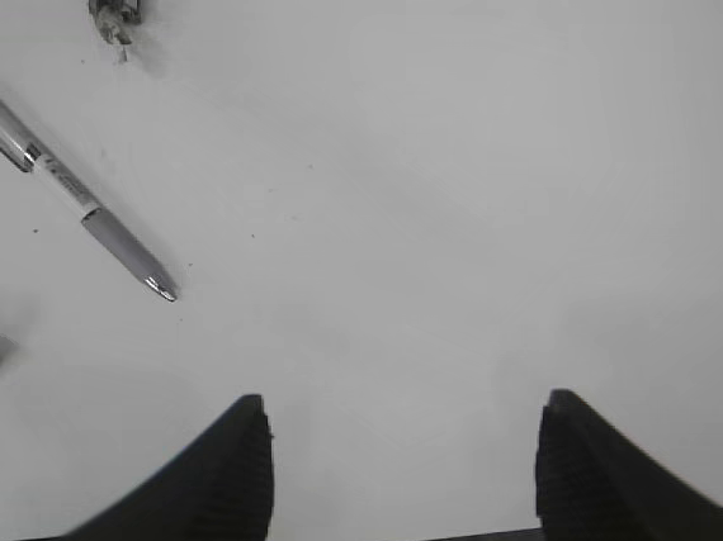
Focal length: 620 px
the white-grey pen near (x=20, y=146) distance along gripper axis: 0.196 m.
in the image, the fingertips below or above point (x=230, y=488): Above.
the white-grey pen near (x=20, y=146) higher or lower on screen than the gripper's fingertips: Higher.
